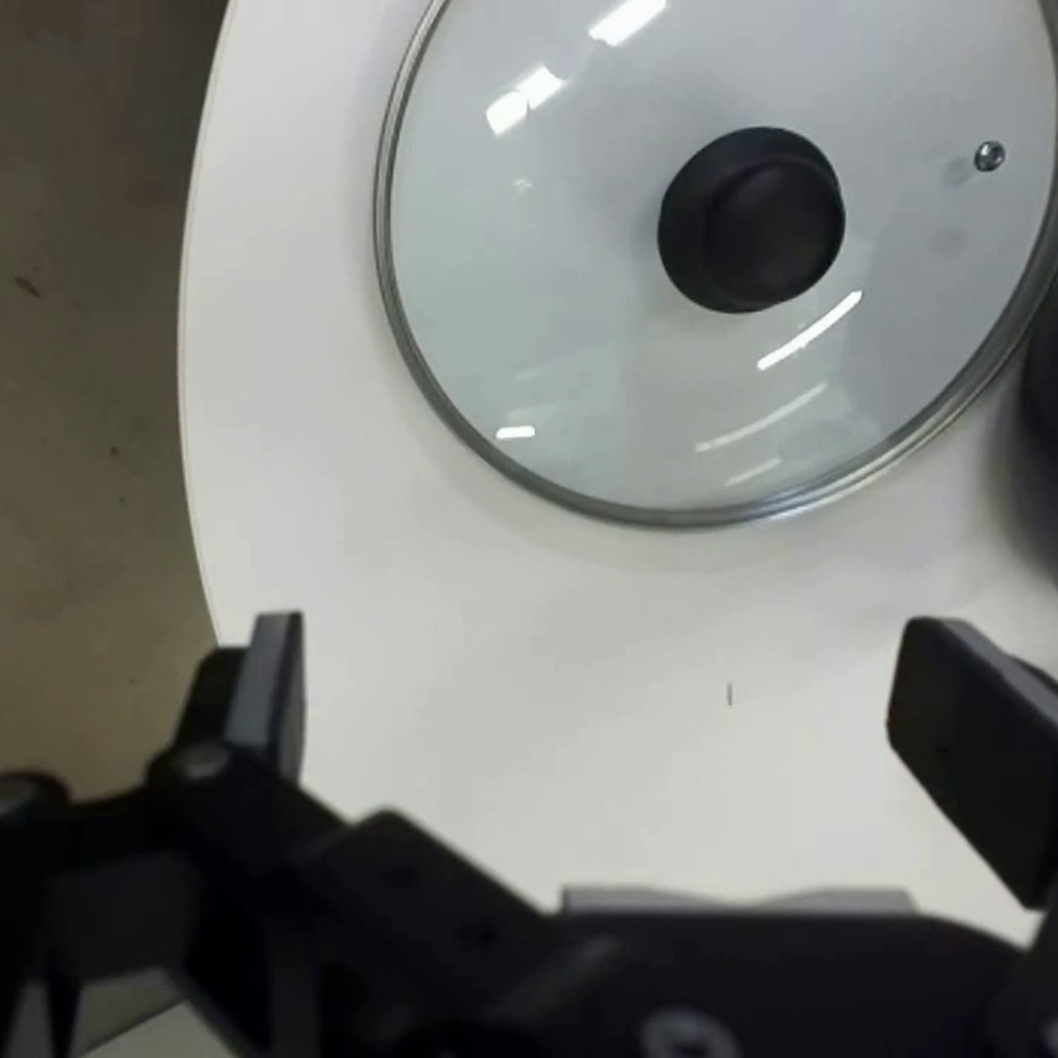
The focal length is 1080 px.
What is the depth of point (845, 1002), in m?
0.09
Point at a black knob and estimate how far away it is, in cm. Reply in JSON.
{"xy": [753, 215], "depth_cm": 32.8}
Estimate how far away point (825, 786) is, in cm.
50.9
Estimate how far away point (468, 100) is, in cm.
37.5
